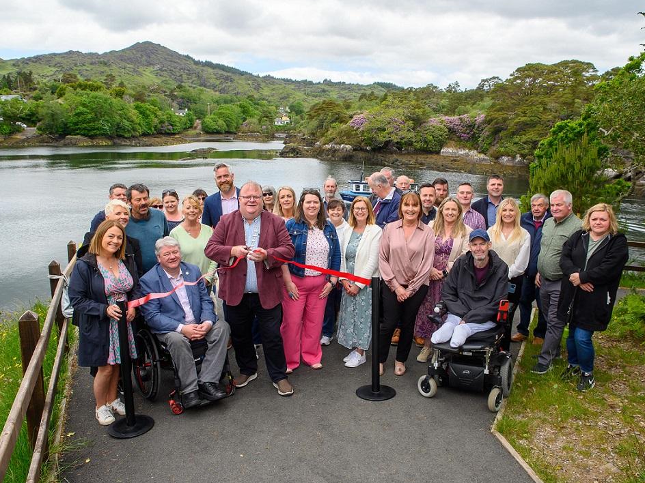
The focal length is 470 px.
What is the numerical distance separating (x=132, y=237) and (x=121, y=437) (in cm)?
195

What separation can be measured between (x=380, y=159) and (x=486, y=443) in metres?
48.5

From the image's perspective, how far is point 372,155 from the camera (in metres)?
52.6

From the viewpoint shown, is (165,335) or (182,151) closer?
(165,335)

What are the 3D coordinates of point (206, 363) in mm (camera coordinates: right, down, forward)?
(-1065, 1123, 4330)

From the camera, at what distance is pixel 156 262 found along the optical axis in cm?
507

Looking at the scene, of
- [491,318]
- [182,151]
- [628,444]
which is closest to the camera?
[628,444]

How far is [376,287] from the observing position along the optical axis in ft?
14.3

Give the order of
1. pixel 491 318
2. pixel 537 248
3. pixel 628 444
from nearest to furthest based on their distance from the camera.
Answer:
1. pixel 628 444
2. pixel 491 318
3. pixel 537 248

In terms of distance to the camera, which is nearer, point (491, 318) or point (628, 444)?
point (628, 444)

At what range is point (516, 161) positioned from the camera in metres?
42.2

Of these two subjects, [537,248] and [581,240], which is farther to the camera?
[537,248]

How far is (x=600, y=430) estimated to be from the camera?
3.96m

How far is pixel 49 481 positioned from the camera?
3.32 metres

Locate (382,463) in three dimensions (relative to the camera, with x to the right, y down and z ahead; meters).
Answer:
(0.46, 1.70, 3.57)

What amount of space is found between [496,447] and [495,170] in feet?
130

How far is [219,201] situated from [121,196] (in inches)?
43.4

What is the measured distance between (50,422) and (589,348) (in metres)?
4.95

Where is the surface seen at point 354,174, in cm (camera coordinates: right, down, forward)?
(282, -589, 4132)

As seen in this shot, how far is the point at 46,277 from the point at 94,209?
11.1 meters

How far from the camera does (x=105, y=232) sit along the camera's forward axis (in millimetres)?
3961

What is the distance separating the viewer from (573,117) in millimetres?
38371

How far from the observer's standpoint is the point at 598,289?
435cm
